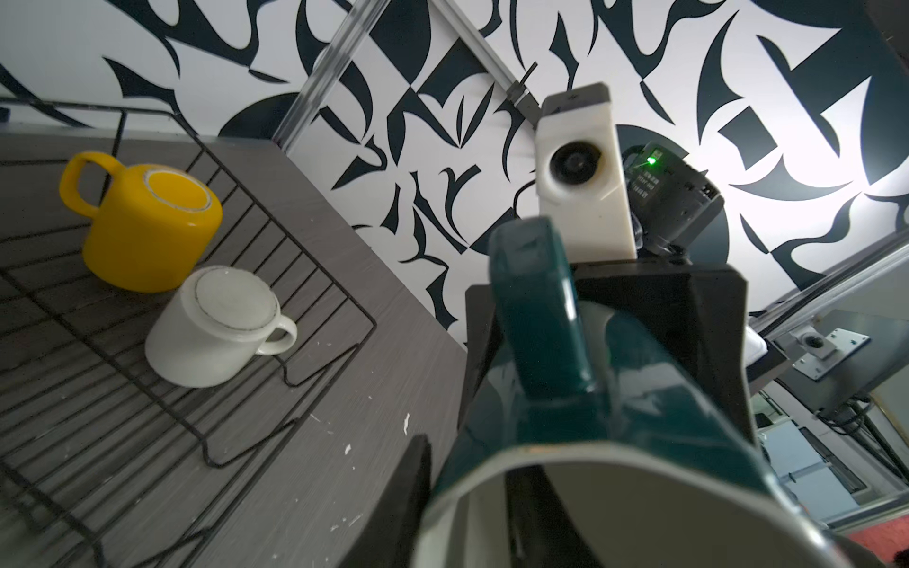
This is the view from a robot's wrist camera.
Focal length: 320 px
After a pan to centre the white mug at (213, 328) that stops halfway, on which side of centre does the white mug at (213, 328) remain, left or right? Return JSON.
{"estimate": "left"}
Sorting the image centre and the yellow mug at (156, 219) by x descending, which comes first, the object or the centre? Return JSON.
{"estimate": "the centre"}
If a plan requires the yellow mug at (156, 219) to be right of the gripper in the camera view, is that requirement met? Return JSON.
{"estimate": "no"}
